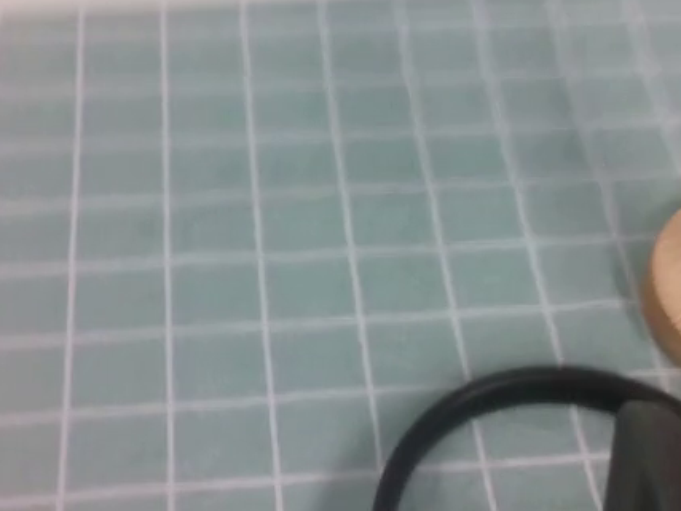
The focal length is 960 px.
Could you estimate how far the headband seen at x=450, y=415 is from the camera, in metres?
0.460 metres
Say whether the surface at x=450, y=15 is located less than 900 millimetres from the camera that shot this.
yes
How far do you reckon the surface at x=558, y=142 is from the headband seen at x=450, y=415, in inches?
7.9 inches
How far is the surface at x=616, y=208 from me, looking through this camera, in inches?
21.7 inches
